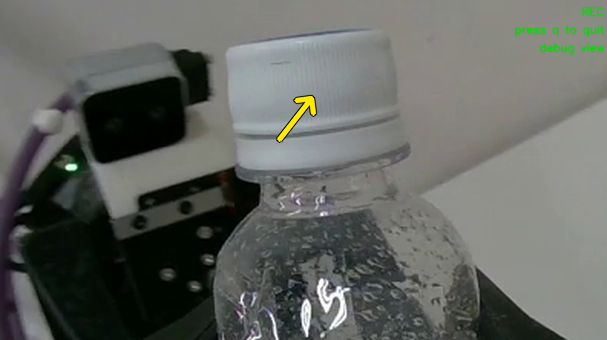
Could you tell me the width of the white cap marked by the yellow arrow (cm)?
3.0
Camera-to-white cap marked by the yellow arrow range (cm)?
9.8
